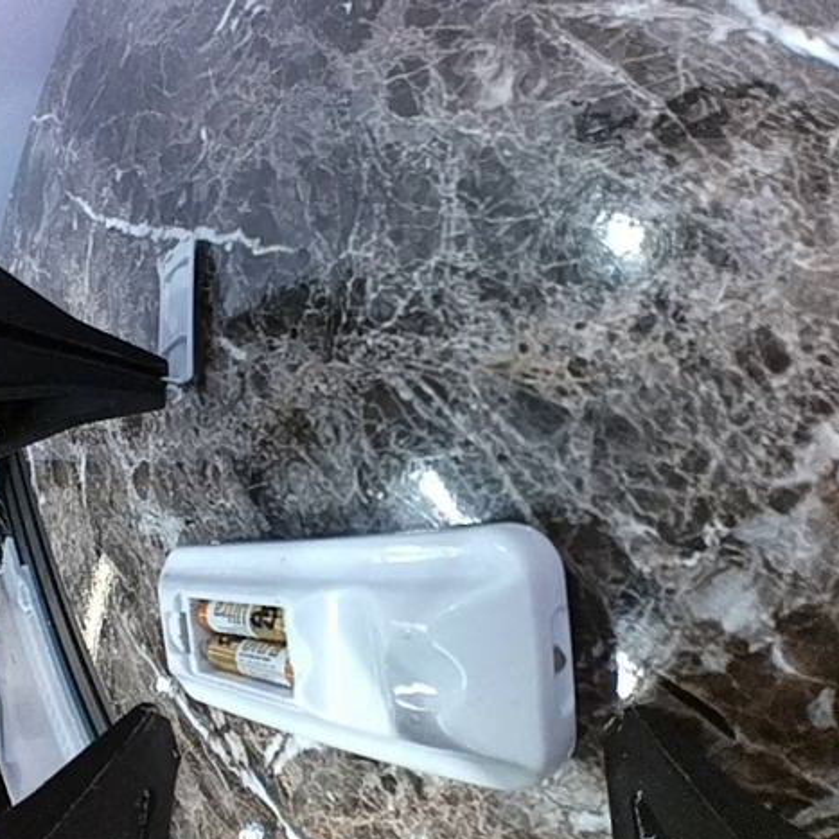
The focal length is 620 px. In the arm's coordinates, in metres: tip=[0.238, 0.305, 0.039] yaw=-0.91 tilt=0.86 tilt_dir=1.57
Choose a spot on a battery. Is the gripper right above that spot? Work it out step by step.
Battery: pixel (223, 618)
Going straight down, the gripper lands at: (434, 725)
Error right in the picture ≈ -0.070 m
Error up in the picture ≈ 0.006 m
Picture right, in the arm's axes = (cos(yaw), sin(yaw)) = (cos(-0.91), sin(-0.91)) = (0.614, -0.790)
Picture up, in the arm's axes = (-sin(yaw), cos(yaw)) = (0.790, 0.614)
Move = error right * picture right + error up * picture up = -0.070 * (0.614, -0.790) + 0.006 * (0.790, 0.614) = (-0.038, 0.059) m
Target = tip + move = (0.238, 0.305) + (-0.038, 0.059) = (0.200, 0.364) m
Length of the move = sqrt((-0.038)^2 + 0.059^2) = 0.070 m
Lined up (within 0.02 m)? 0.070 >= 0.02, so no
